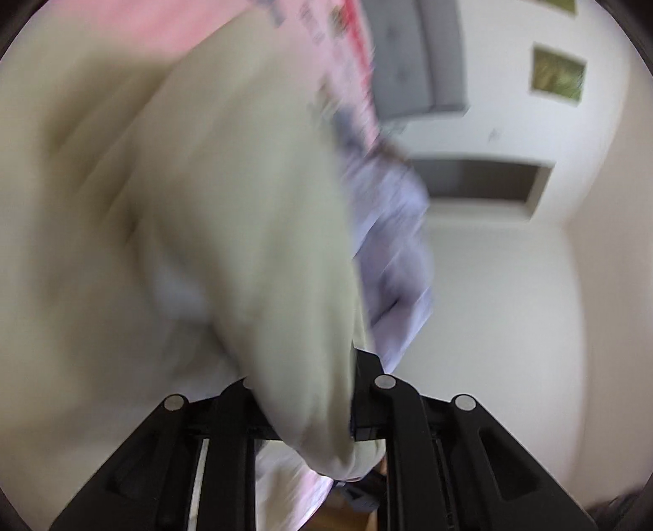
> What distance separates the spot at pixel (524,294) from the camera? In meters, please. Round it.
It's about 1.97 meters away.
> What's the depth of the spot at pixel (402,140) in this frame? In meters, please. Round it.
Its depth is about 1.87 meters.
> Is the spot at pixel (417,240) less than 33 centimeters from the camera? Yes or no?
No.
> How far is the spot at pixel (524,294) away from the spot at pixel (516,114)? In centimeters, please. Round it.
Roughly 165 centimeters.
